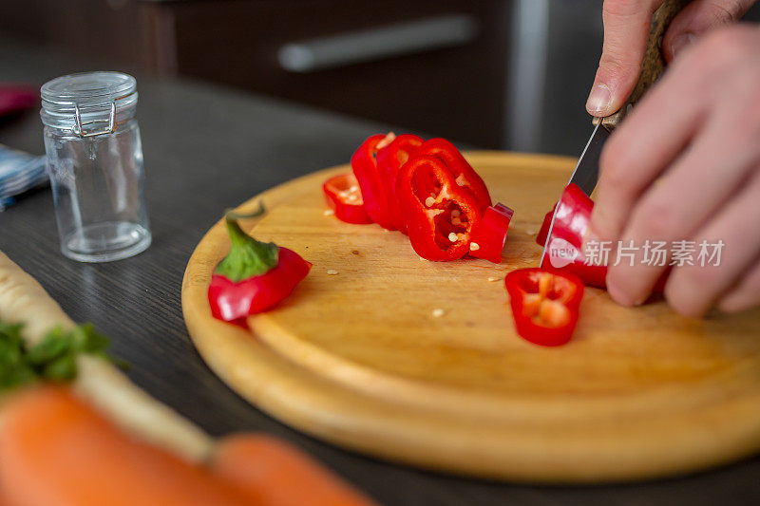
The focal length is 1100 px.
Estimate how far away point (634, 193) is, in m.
0.430
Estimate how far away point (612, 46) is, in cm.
52.8
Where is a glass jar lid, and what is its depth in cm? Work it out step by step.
Location: (88, 102)
Endpoints: (42, 107), (137, 96)
Size in the image = sqrt((137 - 42)**2 + (107 - 96)**2) = 96 px
Physical size ~ 4.5 cm
Depth = focal length * physical size / size in the image = 1100 * 4.5 / 96 = 51.6 cm
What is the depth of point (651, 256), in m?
0.438
